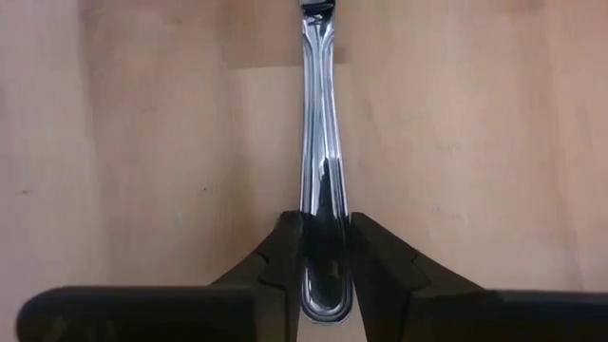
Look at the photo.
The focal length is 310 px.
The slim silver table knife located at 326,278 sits 2 cm from the gripper's fingertips.
